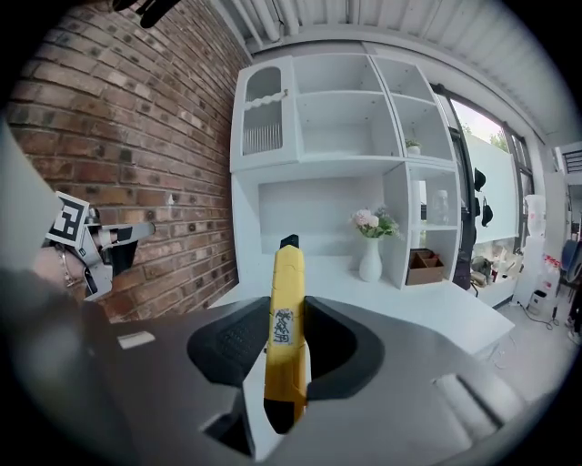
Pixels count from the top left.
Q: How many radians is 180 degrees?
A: 180 degrees is pi radians, about 3.14.
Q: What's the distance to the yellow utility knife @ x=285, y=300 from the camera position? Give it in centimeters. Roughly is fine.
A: 10 cm
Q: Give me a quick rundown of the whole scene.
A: A gripper is in the foreground with a yellow and black tool between its dark jaws. Behind it is a white desk with a hutch of shelves, holding a vase of flowers and a brown box. There's a brick wall with another robotic gripper in front of it on the left, and a window on the right.
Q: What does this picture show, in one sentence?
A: A wide-angle wrist view of a gripper holding a yellow tool in front of a white desk and shelving unit, in a room with a brick wall.
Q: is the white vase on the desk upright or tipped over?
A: The vase is standing upright.
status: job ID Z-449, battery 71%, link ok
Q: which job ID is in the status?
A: Z-449
